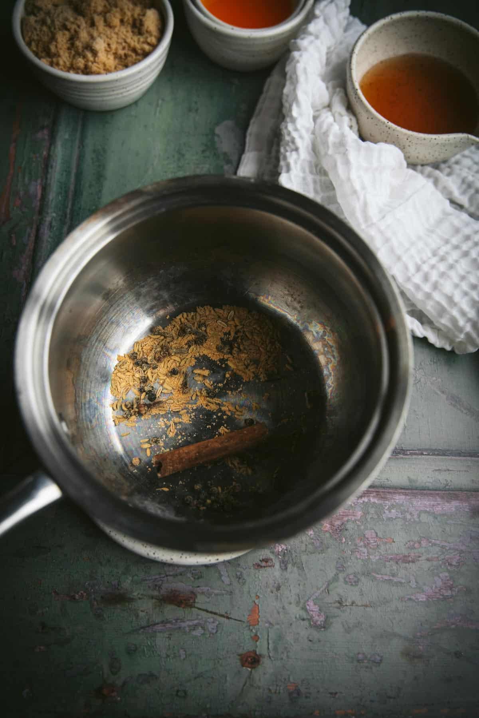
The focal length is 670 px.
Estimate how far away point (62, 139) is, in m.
0.449
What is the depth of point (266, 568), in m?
0.388
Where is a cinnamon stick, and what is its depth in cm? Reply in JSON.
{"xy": [209, 450], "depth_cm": 38.2}
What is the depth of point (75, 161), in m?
0.447
